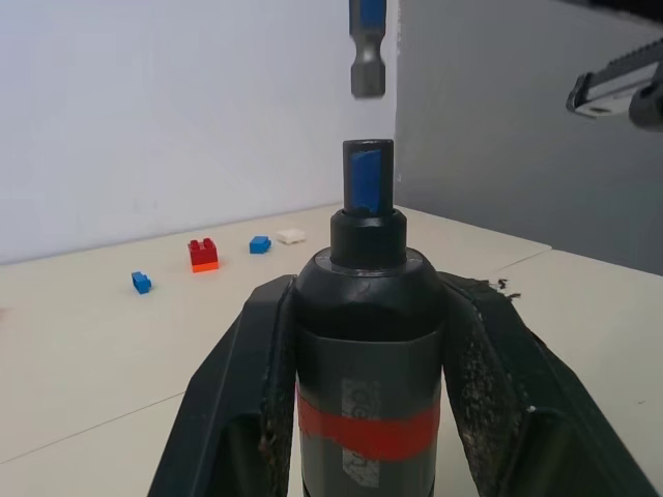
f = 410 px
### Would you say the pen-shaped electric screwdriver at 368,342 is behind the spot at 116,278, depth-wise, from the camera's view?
no

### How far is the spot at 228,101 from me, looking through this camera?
25.7 inches

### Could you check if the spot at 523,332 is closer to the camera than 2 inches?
no

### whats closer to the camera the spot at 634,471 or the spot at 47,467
the spot at 634,471

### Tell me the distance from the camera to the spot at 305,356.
3.4 inches

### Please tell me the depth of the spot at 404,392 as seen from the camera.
3.3 inches

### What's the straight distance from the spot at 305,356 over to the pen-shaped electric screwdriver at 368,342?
0.6 inches

